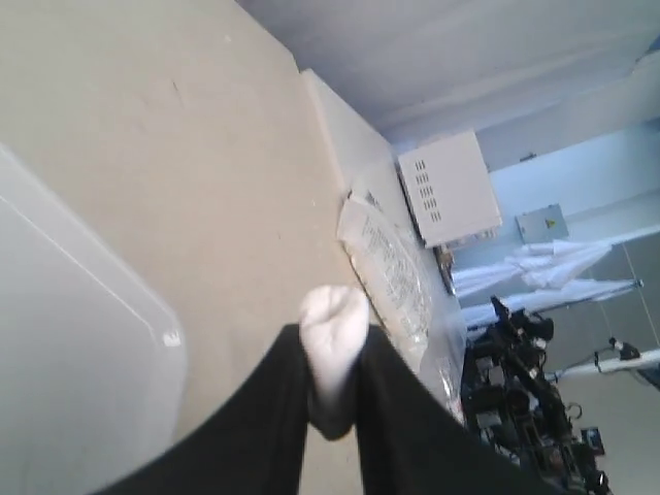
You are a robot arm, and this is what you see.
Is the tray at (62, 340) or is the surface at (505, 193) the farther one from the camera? surface at (505, 193)
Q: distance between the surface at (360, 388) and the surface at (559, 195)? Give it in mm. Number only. 5480
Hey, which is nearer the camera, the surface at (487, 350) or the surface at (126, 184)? surface at (126, 184)
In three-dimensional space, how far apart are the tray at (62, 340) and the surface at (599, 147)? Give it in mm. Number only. 5510
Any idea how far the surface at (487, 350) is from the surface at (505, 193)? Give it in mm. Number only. 3749
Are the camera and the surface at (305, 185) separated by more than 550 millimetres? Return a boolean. True
